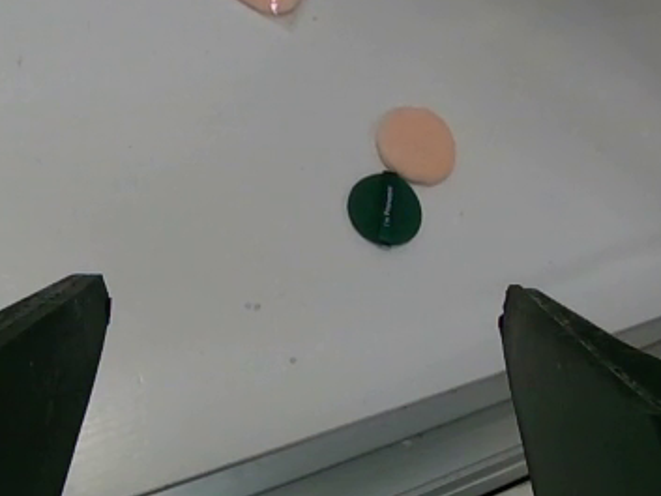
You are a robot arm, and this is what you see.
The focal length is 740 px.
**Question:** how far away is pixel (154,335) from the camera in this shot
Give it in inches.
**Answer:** Approximately 16.7 inches.

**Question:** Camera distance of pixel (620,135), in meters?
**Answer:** I'd say 0.585 meters.

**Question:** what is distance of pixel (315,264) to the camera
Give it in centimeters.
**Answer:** It's about 46.8 centimeters away.

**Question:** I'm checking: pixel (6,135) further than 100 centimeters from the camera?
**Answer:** Nope.

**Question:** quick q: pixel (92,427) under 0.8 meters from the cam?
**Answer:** Yep.

